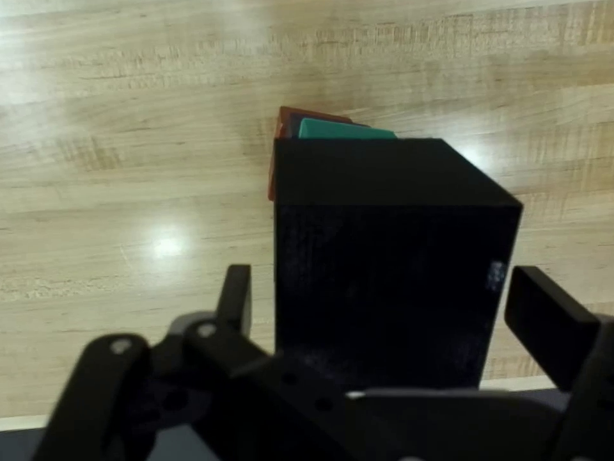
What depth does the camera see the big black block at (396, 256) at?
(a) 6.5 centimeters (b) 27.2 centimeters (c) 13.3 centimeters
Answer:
c
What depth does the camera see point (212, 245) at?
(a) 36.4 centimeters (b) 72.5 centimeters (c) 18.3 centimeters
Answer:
a
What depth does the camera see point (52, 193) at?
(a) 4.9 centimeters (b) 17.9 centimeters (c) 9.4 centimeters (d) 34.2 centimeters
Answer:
d
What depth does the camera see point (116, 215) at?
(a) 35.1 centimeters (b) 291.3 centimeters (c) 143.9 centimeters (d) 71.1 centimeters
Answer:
a
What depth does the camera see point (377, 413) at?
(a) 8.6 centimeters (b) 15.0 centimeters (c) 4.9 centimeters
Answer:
a
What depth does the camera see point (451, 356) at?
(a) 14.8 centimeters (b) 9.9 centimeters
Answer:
a
